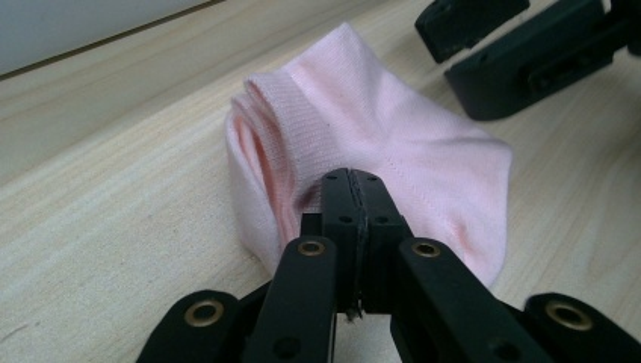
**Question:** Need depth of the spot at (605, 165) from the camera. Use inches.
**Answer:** approximately 5.9 inches

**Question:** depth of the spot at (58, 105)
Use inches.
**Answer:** approximately 4.8 inches

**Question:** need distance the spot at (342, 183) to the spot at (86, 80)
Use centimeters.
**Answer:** approximately 11.5 centimeters

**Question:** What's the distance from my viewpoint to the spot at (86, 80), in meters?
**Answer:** approximately 0.129 meters

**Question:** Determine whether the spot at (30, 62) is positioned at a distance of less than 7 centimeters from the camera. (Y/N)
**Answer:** N

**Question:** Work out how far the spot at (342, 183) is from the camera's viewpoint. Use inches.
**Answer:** approximately 3.4 inches

